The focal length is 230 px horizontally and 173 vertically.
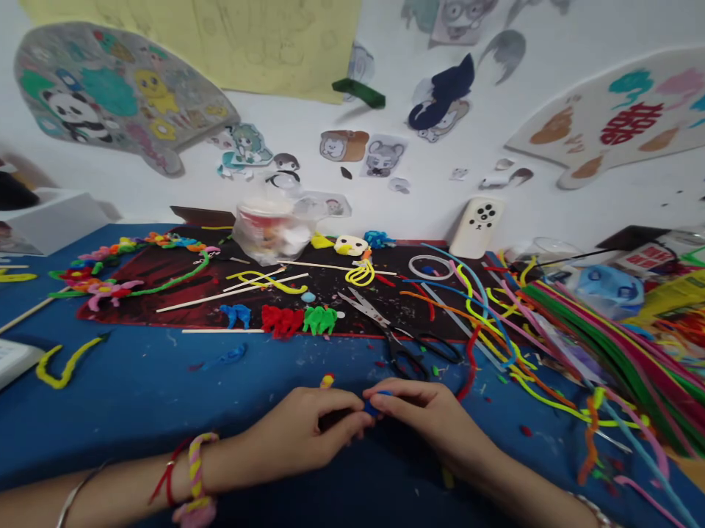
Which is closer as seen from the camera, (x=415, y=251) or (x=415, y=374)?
(x=415, y=374)

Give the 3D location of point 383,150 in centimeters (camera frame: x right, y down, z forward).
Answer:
(5.0, -26.5, 42.9)

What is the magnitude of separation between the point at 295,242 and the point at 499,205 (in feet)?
1.445

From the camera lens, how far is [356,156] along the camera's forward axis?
1.422ft

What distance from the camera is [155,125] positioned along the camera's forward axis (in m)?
0.350

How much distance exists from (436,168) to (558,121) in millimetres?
183

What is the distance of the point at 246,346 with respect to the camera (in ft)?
0.936

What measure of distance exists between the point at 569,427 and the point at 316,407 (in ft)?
1.039

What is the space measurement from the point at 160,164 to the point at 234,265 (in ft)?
0.951

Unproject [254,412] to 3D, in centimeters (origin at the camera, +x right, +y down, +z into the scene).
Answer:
(-10.5, 21.0, 22.9)

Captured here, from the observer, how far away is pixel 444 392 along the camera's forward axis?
0.767 feet

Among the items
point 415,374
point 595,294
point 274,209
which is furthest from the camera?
point 595,294

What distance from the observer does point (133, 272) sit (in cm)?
33.4

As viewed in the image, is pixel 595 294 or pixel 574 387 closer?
pixel 574 387

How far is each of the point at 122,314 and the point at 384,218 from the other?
1.714 feet

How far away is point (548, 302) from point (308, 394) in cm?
44.5

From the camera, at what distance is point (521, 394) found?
0.313 metres

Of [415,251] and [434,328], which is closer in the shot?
[434,328]

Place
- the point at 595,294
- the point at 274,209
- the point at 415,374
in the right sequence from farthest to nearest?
the point at 595,294, the point at 274,209, the point at 415,374

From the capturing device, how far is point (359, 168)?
17.72 inches

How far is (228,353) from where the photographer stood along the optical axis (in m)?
0.267

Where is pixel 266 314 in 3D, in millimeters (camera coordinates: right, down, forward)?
(-123, 96, 314)

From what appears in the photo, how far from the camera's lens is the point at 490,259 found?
57.8 centimetres
